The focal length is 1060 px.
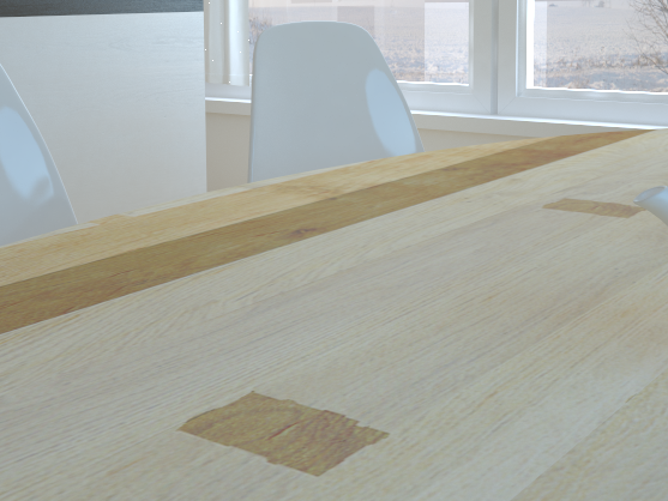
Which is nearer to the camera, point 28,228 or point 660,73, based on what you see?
point 28,228

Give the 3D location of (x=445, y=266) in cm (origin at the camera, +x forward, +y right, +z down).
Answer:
(88, 9, 1)

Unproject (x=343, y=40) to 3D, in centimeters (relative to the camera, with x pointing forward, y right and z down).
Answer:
(197, 2, -39)

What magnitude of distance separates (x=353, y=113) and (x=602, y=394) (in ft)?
4.64

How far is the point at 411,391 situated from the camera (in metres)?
0.61

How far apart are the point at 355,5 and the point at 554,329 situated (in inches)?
128

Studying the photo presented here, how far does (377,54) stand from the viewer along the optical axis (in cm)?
201

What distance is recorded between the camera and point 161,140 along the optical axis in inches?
108

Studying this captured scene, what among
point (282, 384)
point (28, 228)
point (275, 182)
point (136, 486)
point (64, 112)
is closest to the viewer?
point (136, 486)

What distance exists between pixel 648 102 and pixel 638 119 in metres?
0.06

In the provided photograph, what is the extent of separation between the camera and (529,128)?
340 cm

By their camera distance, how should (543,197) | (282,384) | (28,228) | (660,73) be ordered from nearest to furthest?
(282,384) → (543,197) → (28,228) → (660,73)

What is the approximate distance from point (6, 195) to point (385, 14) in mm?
2538

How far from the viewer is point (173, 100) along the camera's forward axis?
275 cm

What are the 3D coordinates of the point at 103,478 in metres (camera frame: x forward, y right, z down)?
(0.50, -0.11, 0.10)

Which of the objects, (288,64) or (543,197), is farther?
(288,64)

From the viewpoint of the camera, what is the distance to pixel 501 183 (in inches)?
49.3

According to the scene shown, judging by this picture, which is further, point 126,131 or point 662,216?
point 126,131

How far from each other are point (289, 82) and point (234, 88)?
233 cm

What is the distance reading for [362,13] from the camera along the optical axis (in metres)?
3.82

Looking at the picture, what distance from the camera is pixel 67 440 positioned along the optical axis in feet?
1.76

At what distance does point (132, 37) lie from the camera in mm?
2592

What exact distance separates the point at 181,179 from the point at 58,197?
1.35 metres
